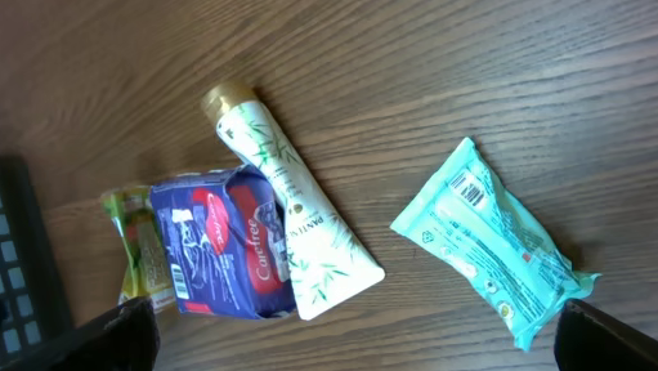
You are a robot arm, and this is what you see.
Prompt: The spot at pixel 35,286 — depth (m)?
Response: 0.577 m.

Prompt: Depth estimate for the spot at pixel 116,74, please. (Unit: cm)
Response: It's roughly 50.1 cm from the lens.

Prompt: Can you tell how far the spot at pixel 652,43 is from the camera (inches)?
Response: Depth: 9.4 in.

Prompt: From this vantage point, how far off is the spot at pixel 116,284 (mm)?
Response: Roughly 544 mm.

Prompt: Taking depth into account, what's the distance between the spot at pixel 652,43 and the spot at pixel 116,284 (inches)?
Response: I'd say 23.4 in.

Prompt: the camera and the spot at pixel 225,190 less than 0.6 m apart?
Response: Yes.

